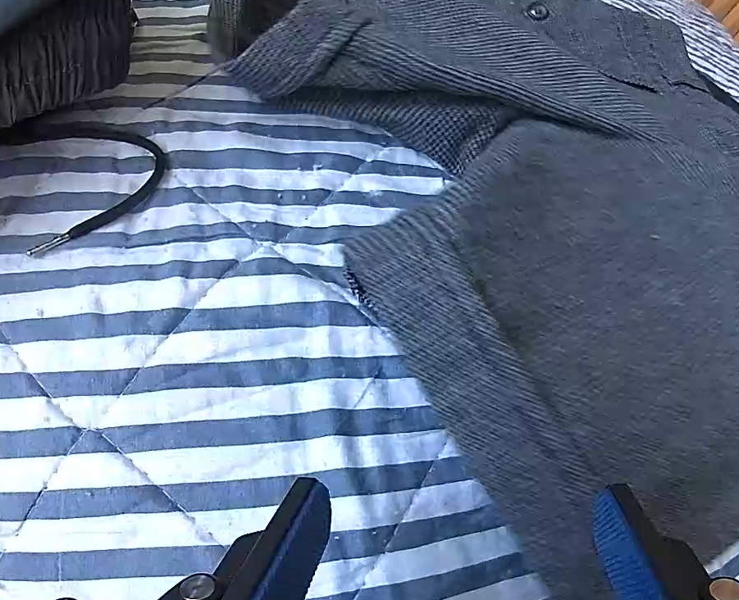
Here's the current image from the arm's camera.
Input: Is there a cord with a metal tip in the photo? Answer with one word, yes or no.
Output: Yes
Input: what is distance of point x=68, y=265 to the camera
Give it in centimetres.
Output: About 18.2 cm
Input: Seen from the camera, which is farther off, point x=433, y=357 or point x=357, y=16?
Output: Point x=357, y=16
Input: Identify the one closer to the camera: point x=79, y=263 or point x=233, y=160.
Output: Point x=79, y=263
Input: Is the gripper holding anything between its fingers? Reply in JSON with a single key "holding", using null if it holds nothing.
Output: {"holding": null}
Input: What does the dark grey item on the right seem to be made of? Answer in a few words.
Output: Knitted or woven fabric
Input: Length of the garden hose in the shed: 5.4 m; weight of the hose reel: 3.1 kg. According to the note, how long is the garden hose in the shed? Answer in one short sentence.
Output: The garden hose is 5.4 m long.
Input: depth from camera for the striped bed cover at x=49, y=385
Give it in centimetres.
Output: About 15.8 cm
